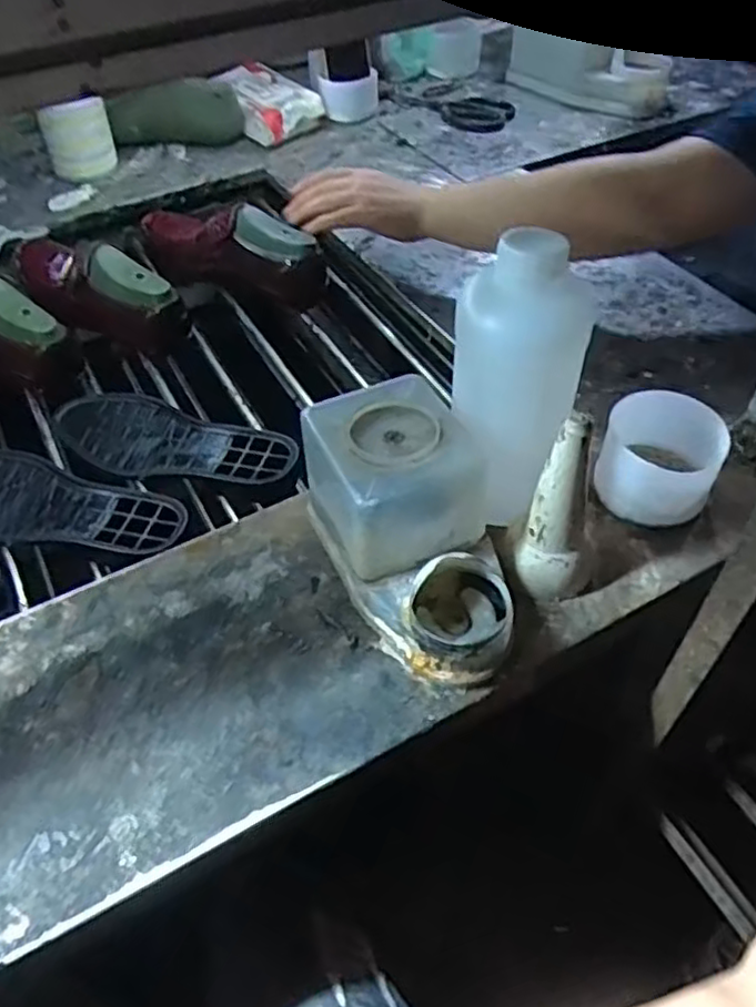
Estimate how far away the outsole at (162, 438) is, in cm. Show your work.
Edges: (54, 420), (293, 468)
True size ≈ 24.1 cm
Apparent size = √((293 - 54)² + (468 - 420)²) = 244 px
Focal length ≈ 740 px
Depth = focal length × true size / apparent size = 740 × 24.1 / 244 = 73.1 cm
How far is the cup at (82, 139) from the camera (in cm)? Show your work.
Edges: (65, 102), (87, 182)
True size ≈ 11.1 cm
Apparent size = √((87 - 65)² + (182 - 102)²) = 83 px
Depth = focal length × true size / apparent size = 740 × 11.1 / 83 = 99.0 cm
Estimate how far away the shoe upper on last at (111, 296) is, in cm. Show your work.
Edges: (15, 253), (186, 326)
True size ≈ 22.1 cm
Apparent size = √((186 - 15)² + (326 - 253)²) = 186 px
Depth = focal length × true size / apparent size = 740 × 22.1 / 186 = 87.9 cm
